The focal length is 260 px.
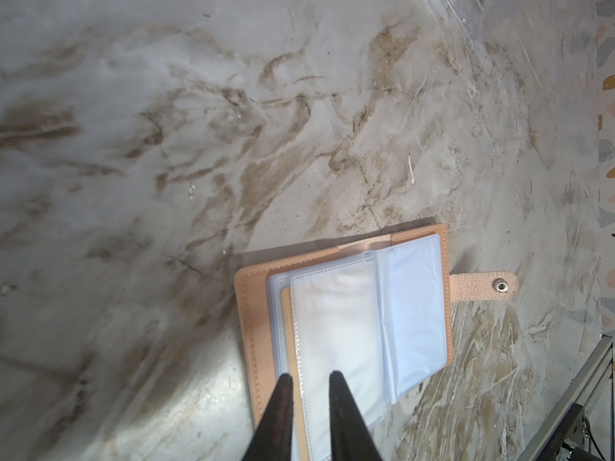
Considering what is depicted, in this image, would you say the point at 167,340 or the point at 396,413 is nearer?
the point at 167,340

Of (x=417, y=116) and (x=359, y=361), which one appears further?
(x=417, y=116)

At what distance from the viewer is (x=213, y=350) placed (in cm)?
11.5

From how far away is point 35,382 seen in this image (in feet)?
0.284

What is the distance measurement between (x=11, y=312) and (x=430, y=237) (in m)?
0.208

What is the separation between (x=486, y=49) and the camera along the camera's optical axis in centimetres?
24.0

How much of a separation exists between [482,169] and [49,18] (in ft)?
0.937

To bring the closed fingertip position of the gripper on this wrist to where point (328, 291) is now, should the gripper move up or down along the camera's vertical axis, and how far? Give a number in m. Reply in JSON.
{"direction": "up", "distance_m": 0.025}

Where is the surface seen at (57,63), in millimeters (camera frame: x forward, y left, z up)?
(92, 85, 53)

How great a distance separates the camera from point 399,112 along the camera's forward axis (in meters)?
0.180

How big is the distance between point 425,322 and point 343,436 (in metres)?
0.138

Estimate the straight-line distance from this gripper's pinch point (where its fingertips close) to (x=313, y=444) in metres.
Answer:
0.063

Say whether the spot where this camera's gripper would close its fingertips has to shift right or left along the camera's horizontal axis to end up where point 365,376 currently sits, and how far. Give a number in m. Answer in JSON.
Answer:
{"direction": "right", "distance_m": 0.033}

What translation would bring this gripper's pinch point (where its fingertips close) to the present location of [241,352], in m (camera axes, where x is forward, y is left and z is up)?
(0.030, 0.032, 0.001)

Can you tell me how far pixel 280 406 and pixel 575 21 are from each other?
1.835 ft

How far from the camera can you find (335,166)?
15.2 centimetres

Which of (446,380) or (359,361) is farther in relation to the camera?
(446,380)

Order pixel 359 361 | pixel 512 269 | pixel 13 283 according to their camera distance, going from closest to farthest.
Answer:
pixel 13 283, pixel 359 361, pixel 512 269

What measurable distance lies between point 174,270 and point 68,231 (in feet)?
0.118

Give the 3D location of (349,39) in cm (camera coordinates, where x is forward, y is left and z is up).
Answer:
(15.8, -2.5, 10.5)

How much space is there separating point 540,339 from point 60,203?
1.473 ft

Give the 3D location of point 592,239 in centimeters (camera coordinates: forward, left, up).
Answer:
(41.7, -46.5, -1.4)

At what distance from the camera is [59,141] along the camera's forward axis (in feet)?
0.301

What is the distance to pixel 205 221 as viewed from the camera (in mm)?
115

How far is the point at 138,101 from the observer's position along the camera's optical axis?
10.4cm

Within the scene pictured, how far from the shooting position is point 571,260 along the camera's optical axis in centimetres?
36.4

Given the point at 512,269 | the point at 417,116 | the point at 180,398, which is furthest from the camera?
the point at 512,269
